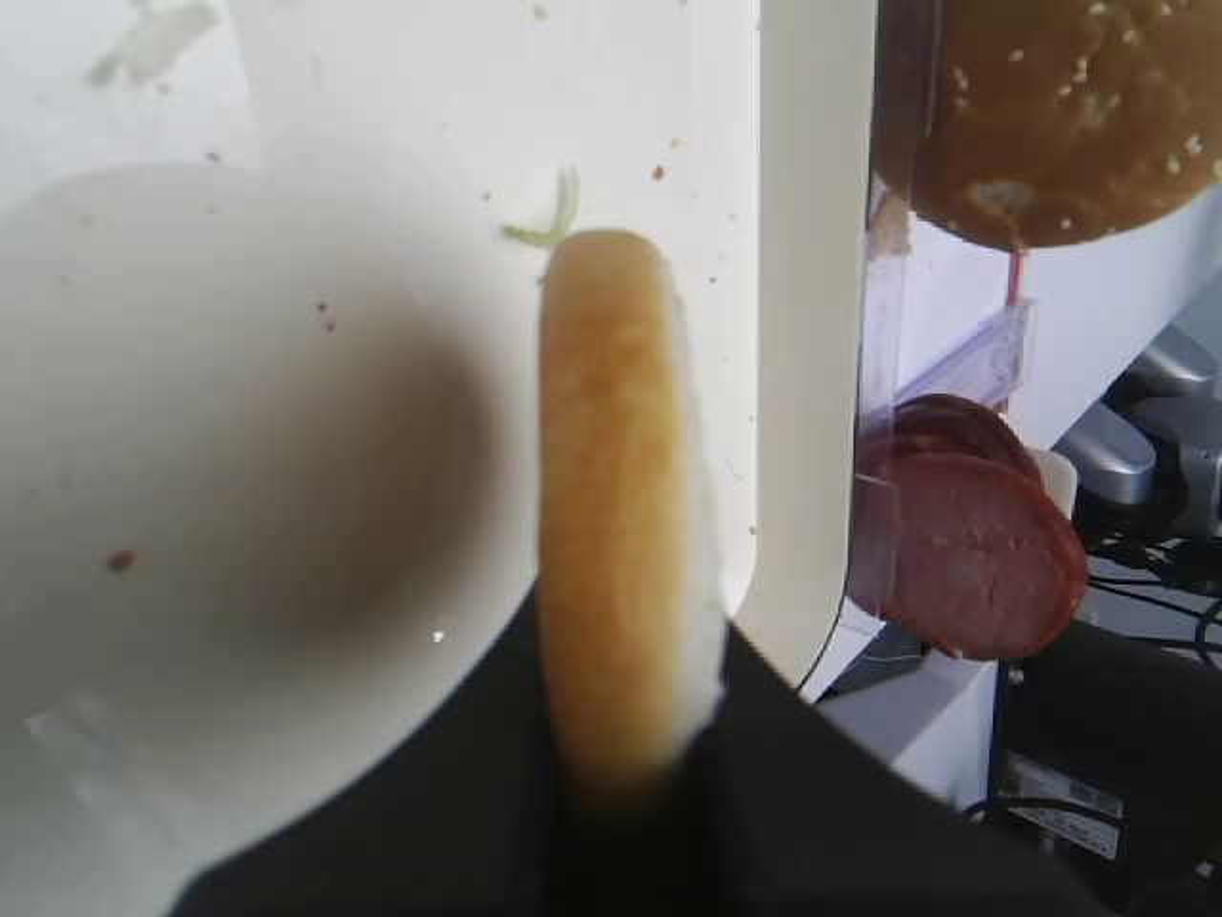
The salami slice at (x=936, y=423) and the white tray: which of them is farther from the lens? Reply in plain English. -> Ranking the salami slice at (x=936, y=423) and the white tray by depth, the farther comes out as the salami slice.
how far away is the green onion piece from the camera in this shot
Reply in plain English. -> The distance between the lens and the green onion piece is 17.3 centimetres.
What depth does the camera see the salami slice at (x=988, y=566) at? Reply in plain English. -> The range from the camera to the salami slice at (x=988, y=566) is 24.9 centimetres.
